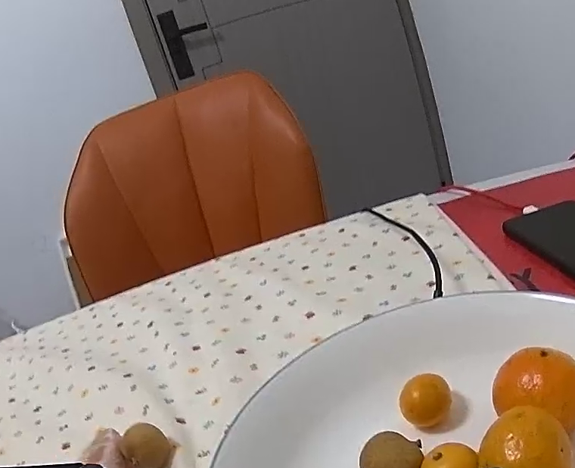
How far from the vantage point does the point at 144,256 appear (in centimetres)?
103.7

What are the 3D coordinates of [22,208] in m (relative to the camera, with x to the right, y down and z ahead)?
(-0.944, -0.120, 1.873)

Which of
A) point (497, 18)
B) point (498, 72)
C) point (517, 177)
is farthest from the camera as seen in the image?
point (498, 72)

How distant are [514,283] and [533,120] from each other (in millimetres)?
1016

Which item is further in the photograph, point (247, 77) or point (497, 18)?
point (497, 18)

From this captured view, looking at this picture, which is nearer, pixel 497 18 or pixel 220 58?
pixel 497 18

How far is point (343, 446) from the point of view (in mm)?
252

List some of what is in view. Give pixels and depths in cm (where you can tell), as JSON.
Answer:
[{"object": "brown kiwi", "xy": [389, 461], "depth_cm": 21.2}, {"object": "white plate", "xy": [328, 366], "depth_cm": 27.6}, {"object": "black cable", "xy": [430, 252]}]

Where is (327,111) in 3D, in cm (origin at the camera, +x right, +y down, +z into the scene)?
(13.6, -42.0, 189.9)

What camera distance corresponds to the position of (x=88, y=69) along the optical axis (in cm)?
176.8

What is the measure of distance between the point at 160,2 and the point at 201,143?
3.125 ft

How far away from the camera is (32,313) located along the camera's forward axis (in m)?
1.98

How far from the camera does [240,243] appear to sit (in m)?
1.04

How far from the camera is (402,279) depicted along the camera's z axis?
412 mm

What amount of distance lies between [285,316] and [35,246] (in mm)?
1759

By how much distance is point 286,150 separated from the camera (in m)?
0.94

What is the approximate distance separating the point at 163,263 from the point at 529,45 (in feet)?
2.97

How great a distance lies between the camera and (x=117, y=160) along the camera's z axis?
1030 millimetres
